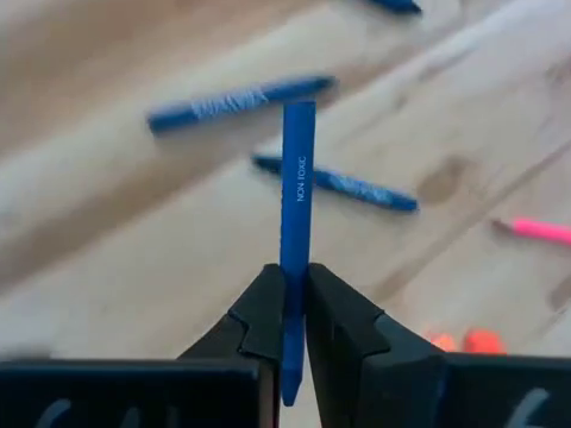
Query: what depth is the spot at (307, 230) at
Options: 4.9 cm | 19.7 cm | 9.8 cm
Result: 9.8 cm
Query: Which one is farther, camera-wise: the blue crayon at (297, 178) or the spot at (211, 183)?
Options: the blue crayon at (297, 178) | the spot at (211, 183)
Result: the spot at (211, 183)
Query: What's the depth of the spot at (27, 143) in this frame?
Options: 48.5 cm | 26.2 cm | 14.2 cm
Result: 14.2 cm
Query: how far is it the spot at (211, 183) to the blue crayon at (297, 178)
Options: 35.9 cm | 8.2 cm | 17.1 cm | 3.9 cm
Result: 8.2 cm
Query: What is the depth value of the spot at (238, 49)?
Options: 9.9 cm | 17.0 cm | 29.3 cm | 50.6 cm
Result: 17.0 cm
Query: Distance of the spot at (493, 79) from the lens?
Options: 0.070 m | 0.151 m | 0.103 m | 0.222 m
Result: 0.222 m
